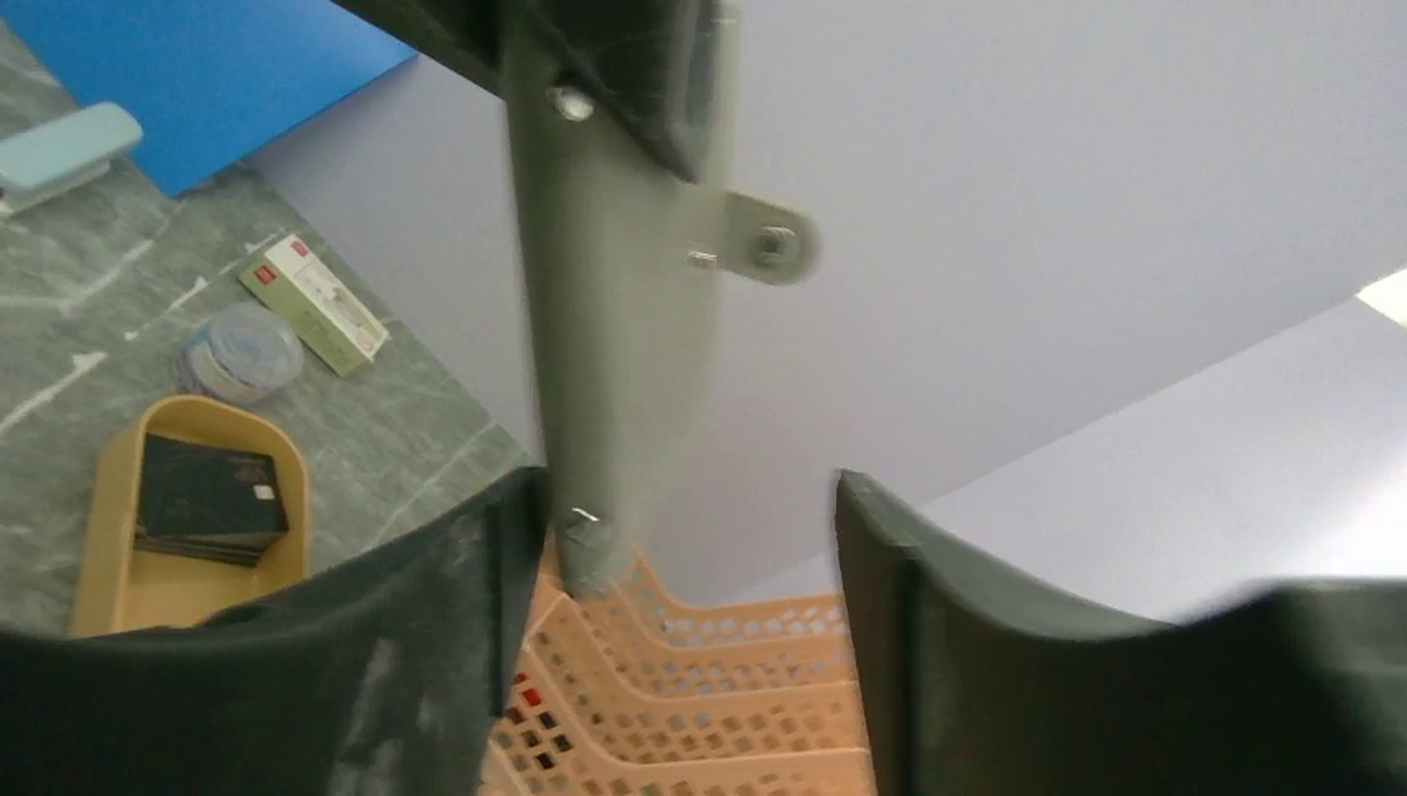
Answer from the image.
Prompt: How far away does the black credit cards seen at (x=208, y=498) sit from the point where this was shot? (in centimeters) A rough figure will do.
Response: 41 centimeters

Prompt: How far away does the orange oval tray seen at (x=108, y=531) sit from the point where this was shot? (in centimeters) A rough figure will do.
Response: 36 centimeters

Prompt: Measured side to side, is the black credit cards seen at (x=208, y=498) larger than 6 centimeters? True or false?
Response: True

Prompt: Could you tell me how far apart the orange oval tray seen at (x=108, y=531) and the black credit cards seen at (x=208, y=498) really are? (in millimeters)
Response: 56 millimeters

